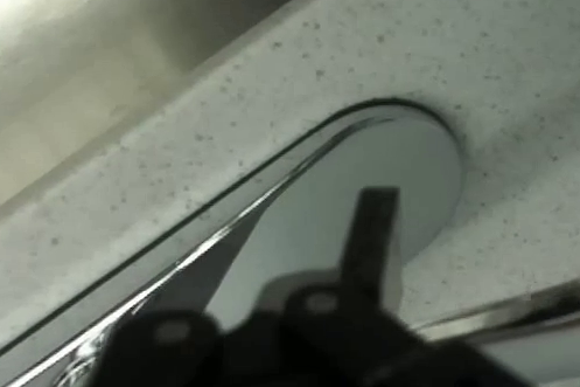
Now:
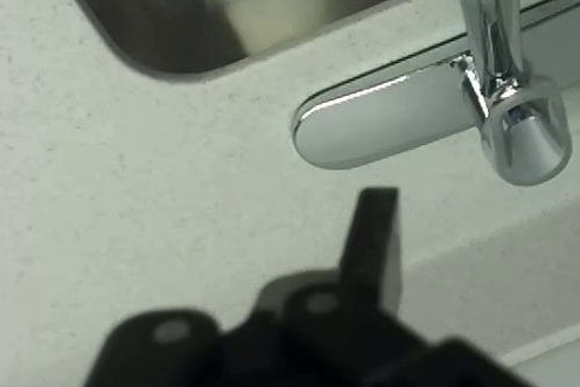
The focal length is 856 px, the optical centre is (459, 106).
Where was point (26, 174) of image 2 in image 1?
out of view
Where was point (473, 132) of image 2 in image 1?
out of view
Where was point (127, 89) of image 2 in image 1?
out of view
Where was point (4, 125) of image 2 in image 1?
out of view
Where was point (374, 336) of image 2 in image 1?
on the gripper
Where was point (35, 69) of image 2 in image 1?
out of view
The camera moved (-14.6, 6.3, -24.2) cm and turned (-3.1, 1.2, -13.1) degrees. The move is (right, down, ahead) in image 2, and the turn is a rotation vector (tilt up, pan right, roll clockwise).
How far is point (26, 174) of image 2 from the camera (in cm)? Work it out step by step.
Match in image 1: out of view, so can't triangulate
Estimated depth ~ 49.1 cm
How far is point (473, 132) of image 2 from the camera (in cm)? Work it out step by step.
Match in image 1: out of view, so can't triangulate
Estimated depth ~ 55.0 cm
